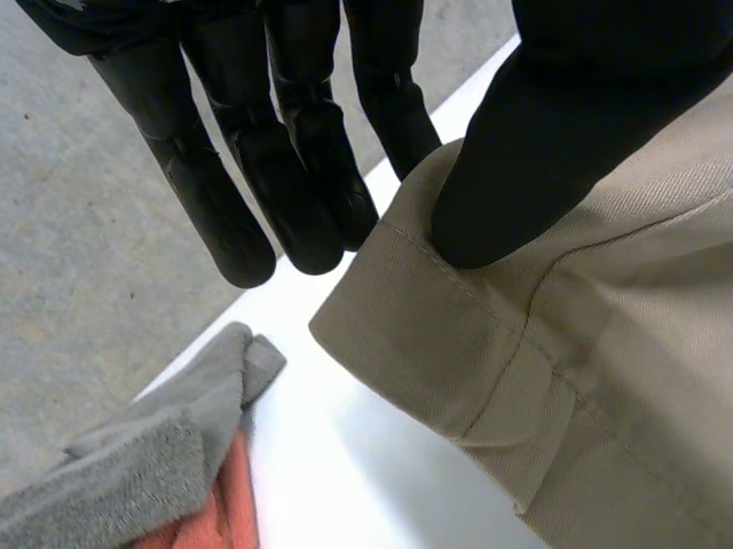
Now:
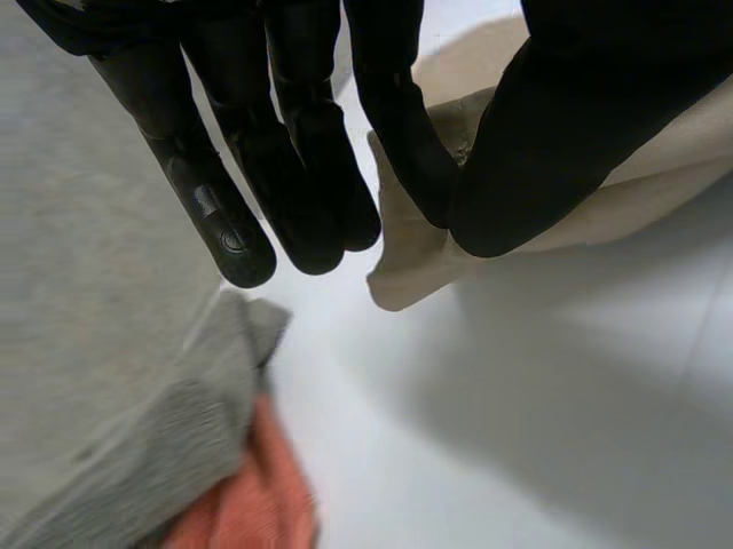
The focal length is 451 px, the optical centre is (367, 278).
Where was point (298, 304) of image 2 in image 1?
[295, 354]
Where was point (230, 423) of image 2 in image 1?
[207, 463]
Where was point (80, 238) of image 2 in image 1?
[118, 234]
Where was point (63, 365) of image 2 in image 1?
[71, 344]
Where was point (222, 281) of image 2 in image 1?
[235, 300]
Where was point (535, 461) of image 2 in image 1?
out of view
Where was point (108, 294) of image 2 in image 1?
[129, 289]
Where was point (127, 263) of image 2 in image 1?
[154, 265]
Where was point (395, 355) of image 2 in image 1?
[365, 439]
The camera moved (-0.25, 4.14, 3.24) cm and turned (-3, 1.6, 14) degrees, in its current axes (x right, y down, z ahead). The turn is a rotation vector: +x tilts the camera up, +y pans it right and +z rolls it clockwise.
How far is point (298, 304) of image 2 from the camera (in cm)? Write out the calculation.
Same point in image 1: (295, 354)
Lens distortion: small
With the camera's turn undone = (295, 354) rotated by (3, -1.6, -14) degrees = (300, 347)
Parallax in y = 347 − 304 = 43 px
Pixels from centre = 347 − 278 = 69 px
Depth = (focal length × move down − pixels from centre × move ahead) / parallax = (451 × 4.14 − 69 × 3.24) / 43 = (1867.14 − 223.56) / 43 = 1643.58 / 43 = 38.2 cm
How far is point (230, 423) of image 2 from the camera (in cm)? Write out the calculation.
Same point in image 1: (207, 463)
Lens distortion: small
With the camera's turn undone = (207, 463) rotated by (3, -1.6, -14) degrees = (243, 472)
Parallax in y = 472 − 423 = 49 px
Pixels from centre = 472 − 278 = 194 px
Depth = (focal length × move down − pixels from centre × move ahead) / parallax = (451 × 4.14 − 194 × 3.24) / 49 = (1867.14 − 628.56) / 49 = 1238.58 / 49 = 25.3 cm
